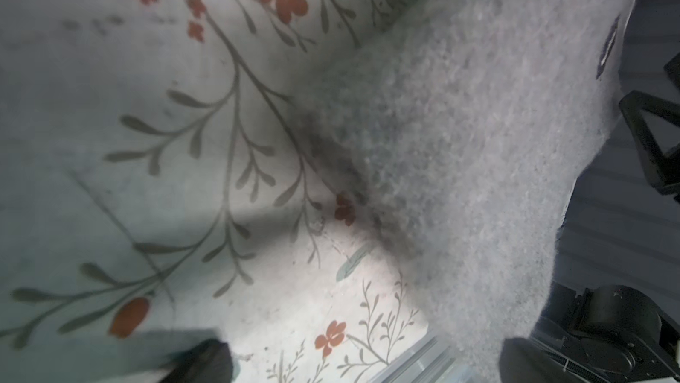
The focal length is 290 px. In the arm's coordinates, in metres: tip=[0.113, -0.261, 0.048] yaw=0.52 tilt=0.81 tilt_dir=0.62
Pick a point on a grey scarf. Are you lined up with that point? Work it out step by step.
Grey scarf: at (463, 134)
Spot straight below the gripper: (302, 298)
Offset right in the image ≈ 0.031 m
Offset up in the image ≈ 0.065 m
Image right, in the arm's axes = (cos(yaw), sin(yaw)) = (cos(0.52), sin(0.52)) = (0.868, 0.497)
Image up, in the arm's axes = (-sin(yaw), cos(yaw)) = (-0.497, 0.868)
Move = offset right × image right + offset up × image up = 0.031 × (0.868, 0.497) + 0.065 × (-0.497, 0.868) = (-0.005, 0.072) m
Target = tip + move = (0.113, -0.261) + (-0.005, 0.072) = (0.108, -0.189) m
Distance to move = √((-0.005)² + 0.072²) = 0.072 m
Lined up (within 0.02 m)? 0.072 ≥ 0.02, so no
